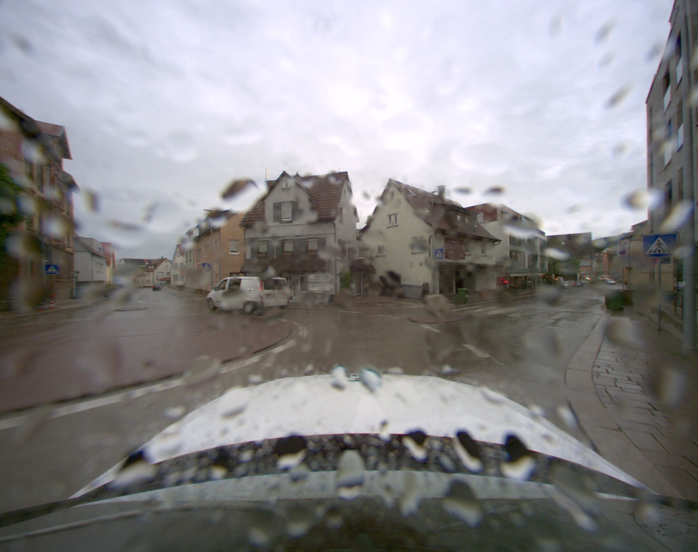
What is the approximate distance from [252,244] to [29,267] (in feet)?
51.0

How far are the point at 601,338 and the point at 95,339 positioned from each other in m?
12.6

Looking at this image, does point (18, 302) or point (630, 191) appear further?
point (18, 302)

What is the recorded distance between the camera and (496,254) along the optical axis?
3259 centimetres

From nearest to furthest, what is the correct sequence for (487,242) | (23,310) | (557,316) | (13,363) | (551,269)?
(13,363) → (557,316) → (23,310) → (487,242) → (551,269)

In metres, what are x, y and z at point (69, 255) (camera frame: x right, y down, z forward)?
(-32.01, -2.05, 29.36)

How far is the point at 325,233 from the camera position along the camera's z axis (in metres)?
17.9

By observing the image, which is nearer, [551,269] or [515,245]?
[515,245]

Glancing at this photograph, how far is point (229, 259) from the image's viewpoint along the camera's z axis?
3028cm

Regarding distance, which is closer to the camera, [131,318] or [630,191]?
[630,191]

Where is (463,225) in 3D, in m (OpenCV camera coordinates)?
(10.15, -4.49, 24.16)

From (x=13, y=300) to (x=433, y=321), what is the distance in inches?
981

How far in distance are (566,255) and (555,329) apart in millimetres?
50556

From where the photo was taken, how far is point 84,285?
3537cm

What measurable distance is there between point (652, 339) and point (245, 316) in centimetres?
1306

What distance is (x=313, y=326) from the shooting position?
8.55 m

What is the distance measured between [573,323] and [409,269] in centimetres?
1293

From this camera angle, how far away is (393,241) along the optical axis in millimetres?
23349

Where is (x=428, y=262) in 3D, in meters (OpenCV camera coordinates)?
(5.87, -0.89, 20.55)

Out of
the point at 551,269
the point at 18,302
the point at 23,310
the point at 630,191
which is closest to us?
the point at 630,191

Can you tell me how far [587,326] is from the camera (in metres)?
8.99

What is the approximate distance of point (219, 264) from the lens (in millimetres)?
24536

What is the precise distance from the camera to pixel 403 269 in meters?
22.5
